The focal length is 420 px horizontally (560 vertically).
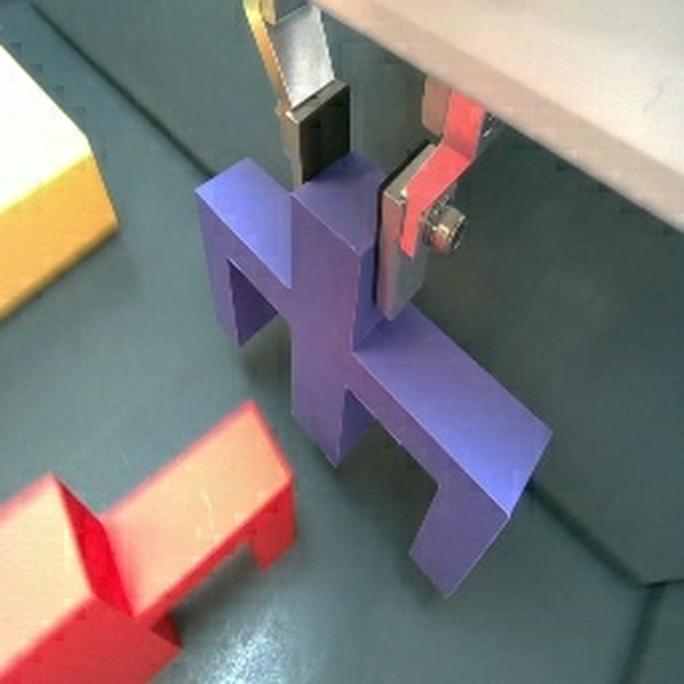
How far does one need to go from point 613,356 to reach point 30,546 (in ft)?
0.806

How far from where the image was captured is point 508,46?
2.56 inches

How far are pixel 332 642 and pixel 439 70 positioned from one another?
19.0 cm

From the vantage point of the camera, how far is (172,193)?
1.049ft

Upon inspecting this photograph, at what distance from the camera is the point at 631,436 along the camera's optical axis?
0.678ft

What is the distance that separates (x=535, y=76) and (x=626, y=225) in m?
0.177

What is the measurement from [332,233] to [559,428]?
16.5cm

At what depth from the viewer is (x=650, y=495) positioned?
0.205 meters

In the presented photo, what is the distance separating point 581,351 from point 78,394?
0.280 m

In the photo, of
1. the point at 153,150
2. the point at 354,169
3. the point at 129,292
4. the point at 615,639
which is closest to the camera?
the point at 354,169

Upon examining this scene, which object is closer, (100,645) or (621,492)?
(100,645)

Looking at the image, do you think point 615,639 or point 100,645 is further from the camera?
point 615,639

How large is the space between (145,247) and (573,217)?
0.884 ft

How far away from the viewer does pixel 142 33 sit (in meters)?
0.342

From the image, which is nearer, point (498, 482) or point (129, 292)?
point (498, 482)

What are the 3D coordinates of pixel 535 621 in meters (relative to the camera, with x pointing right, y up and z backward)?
(0.101, -0.105, -0.206)

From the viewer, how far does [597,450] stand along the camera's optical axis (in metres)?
0.214

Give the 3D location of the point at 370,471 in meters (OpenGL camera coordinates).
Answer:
(0.020, -0.055, -0.235)

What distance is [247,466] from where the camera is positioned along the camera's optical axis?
16.1 cm

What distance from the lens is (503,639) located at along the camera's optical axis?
0.202m

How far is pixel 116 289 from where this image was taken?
277 millimetres

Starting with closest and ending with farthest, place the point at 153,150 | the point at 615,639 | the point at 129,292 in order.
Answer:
1. the point at 615,639
2. the point at 129,292
3. the point at 153,150

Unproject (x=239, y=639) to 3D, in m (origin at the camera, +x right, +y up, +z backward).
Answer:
(-0.045, -0.106, -0.195)
